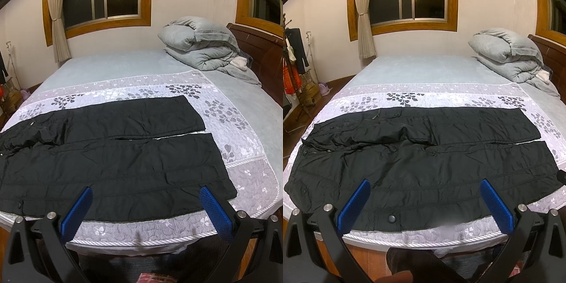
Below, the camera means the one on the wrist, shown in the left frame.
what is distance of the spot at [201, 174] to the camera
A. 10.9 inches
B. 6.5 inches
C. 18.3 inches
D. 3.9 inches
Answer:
A
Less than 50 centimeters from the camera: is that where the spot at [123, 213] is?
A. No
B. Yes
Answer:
B
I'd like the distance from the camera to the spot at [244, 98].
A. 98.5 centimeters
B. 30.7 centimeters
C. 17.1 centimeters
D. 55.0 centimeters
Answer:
D
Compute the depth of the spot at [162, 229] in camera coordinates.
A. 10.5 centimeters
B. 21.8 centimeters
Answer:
B
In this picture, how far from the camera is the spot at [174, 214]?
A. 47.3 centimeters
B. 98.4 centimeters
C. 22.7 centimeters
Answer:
C
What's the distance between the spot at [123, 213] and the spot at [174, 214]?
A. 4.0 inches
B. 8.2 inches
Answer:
A
